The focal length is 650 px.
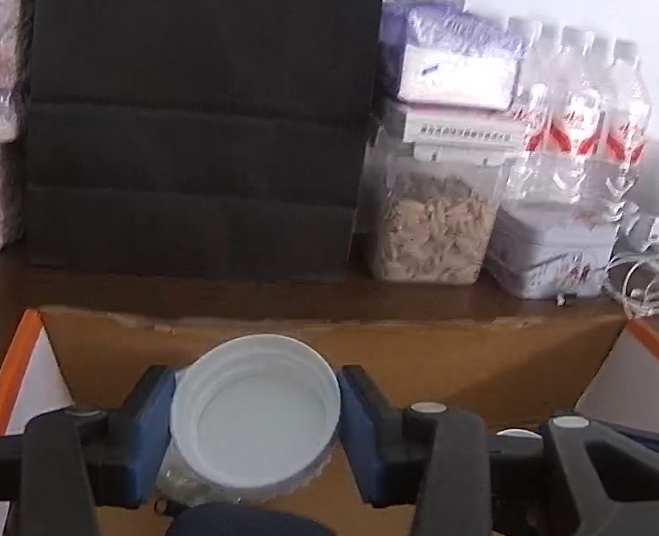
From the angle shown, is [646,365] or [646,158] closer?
[646,365]

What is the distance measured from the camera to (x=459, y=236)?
52.7cm

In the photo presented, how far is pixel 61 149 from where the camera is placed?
0.45 meters

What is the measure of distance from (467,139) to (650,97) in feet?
1.08

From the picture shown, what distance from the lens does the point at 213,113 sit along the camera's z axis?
459mm

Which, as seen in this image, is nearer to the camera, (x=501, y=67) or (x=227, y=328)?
(x=227, y=328)

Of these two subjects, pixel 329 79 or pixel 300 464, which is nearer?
pixel 300 464

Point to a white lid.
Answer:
[256,411]

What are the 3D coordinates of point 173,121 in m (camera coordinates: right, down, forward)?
(-0.112, -0.106, 0.456)

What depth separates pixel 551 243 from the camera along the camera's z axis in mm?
529

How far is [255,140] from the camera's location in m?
0.47

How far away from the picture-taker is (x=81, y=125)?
445 millimetres

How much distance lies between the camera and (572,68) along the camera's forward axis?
585mm

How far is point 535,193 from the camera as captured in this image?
0.60 metres

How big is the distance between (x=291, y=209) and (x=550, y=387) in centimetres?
23.4

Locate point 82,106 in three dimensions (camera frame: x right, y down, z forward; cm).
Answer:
(-17.8, -11.7, 44.0)

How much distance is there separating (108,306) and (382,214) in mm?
221

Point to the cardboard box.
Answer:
(349, 337)

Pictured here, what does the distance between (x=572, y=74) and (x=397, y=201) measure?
24.0 centimetres
